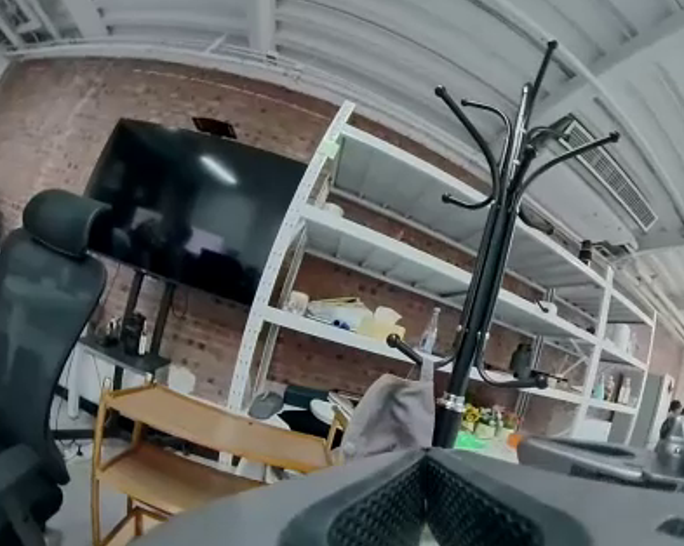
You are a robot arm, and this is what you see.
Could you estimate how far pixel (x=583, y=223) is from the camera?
65.7 in.
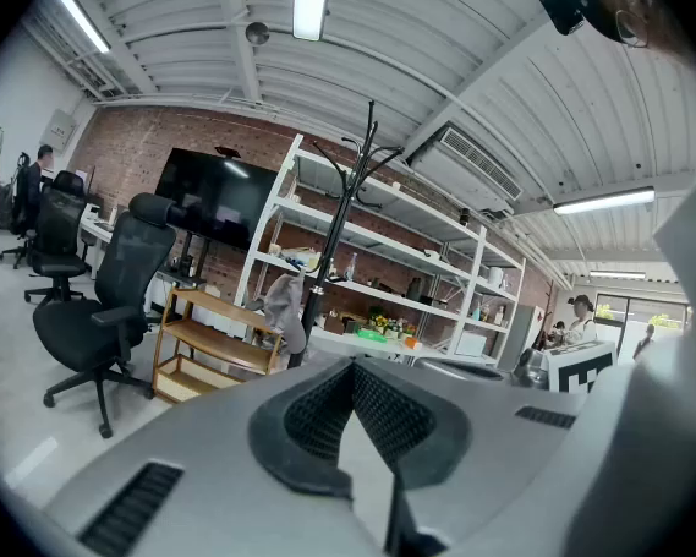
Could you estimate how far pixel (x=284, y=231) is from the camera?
71.1 in.
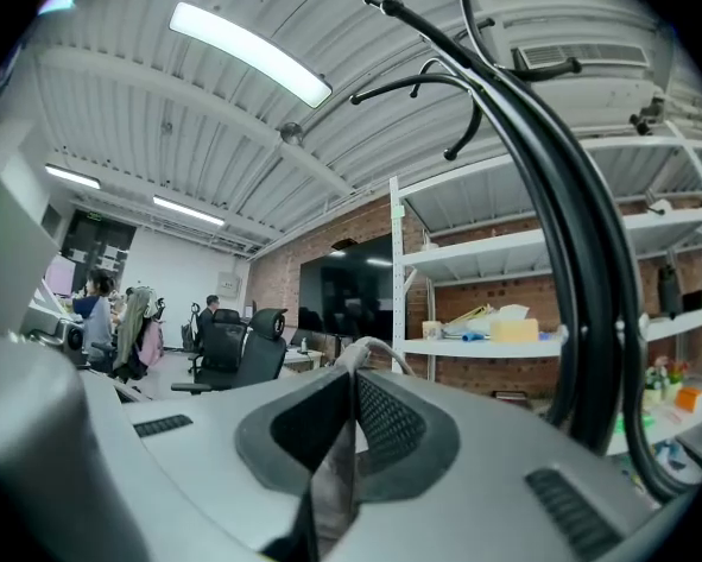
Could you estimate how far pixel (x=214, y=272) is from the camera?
151.5 in.
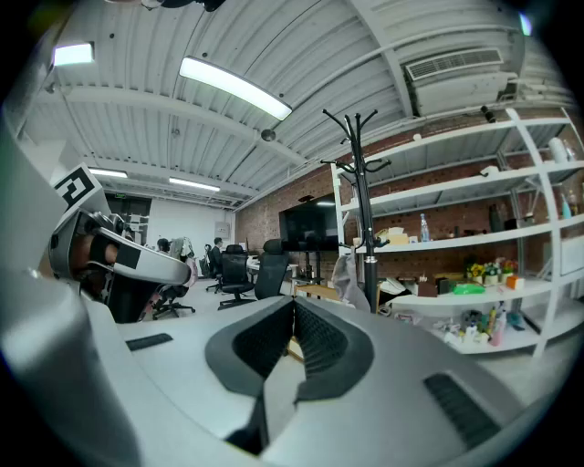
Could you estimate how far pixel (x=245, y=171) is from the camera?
121.4 in.
